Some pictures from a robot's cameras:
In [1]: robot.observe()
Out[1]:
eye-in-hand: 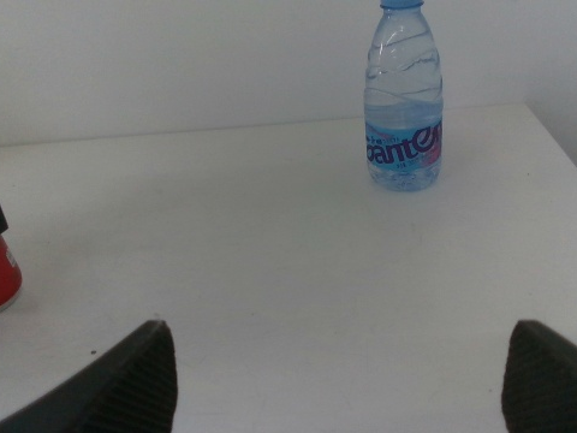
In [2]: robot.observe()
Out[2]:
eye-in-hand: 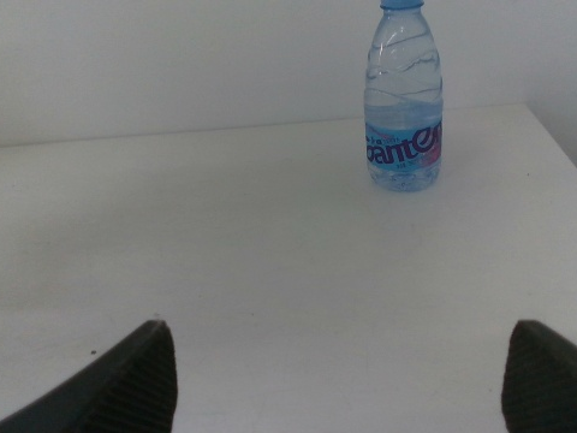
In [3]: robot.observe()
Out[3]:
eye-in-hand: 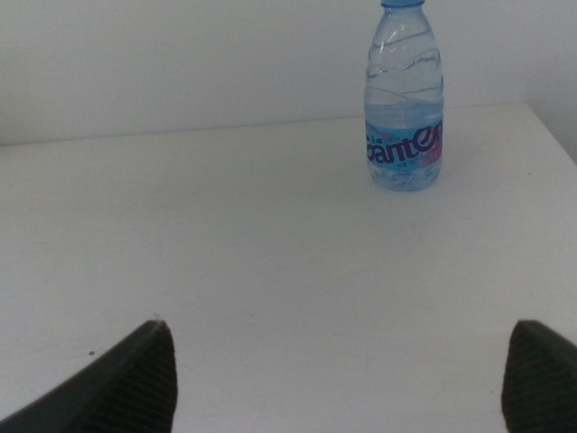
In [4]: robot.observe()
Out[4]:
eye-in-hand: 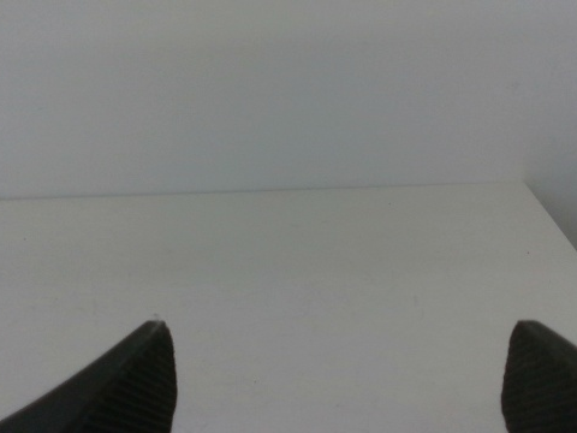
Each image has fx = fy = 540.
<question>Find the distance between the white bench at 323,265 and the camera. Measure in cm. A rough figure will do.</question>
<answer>49</answer>
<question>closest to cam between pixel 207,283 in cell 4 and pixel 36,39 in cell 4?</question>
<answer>pixel 207,283 in cell 4</answer>
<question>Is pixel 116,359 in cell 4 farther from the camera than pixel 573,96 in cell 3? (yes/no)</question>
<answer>No.</answer>
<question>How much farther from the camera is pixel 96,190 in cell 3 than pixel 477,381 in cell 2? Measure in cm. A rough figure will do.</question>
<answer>24</answer>
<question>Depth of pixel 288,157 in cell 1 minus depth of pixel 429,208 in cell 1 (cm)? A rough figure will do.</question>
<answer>11</answer>
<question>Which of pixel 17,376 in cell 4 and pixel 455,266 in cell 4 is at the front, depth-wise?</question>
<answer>pixel 17,376 in cell 4</answer>
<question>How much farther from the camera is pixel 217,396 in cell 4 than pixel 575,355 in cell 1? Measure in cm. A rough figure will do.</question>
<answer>26</answer>
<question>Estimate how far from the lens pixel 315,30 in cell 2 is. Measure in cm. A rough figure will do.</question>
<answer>57</answer>
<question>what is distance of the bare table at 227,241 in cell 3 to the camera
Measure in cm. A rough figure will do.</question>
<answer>43</answer>
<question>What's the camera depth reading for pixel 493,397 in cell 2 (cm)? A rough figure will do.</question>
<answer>28</answer>
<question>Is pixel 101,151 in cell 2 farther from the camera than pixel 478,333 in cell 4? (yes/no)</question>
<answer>Yes.</answer>
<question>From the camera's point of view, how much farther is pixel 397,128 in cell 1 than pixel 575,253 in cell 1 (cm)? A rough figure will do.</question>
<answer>6</answer>
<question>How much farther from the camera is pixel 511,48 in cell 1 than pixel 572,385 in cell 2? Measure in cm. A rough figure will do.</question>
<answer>48</answer>
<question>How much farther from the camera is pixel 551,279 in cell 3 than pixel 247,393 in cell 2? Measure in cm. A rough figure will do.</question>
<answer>5</answer>
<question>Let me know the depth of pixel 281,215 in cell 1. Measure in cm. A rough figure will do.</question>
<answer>46</answer>
